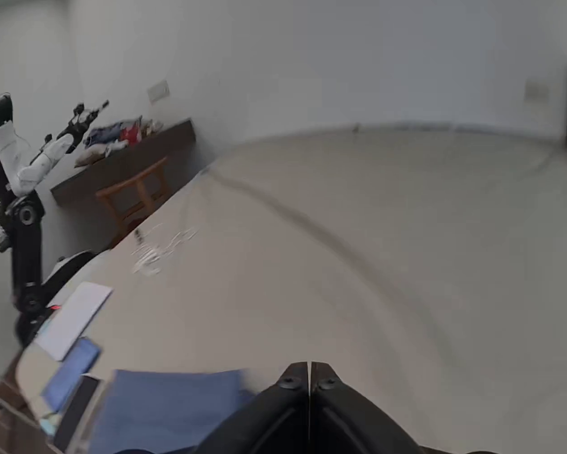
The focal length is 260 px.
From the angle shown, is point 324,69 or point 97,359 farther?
point 324,69

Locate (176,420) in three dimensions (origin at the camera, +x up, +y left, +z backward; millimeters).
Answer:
(-225, 136, -232)

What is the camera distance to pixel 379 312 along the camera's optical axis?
0.332 m

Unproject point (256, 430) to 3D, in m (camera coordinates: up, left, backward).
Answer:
(-0.059, 0.009, -0.059)

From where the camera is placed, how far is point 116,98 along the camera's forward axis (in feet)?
4.826

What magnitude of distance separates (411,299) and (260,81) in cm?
130.2

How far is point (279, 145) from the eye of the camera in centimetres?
129.3

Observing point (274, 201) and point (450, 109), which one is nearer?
point (274, 201)

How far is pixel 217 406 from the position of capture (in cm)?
24.5

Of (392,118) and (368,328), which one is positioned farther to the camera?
(392,118)

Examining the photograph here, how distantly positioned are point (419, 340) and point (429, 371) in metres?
0.047

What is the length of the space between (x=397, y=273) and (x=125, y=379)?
460 mm

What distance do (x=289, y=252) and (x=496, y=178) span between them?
2.436ft

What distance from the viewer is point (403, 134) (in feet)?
3.869

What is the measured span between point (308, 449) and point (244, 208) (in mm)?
661

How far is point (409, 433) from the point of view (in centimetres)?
18.3

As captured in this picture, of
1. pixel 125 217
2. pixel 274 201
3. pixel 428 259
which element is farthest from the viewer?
pixel 125 217

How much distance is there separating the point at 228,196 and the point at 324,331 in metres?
0.585

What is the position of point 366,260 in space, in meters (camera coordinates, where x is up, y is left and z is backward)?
(-0.058, -0.146, -0.434)

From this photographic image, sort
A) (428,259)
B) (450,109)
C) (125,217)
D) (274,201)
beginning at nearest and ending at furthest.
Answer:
(428,259), (274,201), (450,109), (125,217)

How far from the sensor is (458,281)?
344 mm

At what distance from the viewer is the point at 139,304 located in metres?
0.443

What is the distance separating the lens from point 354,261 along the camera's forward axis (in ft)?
1.435
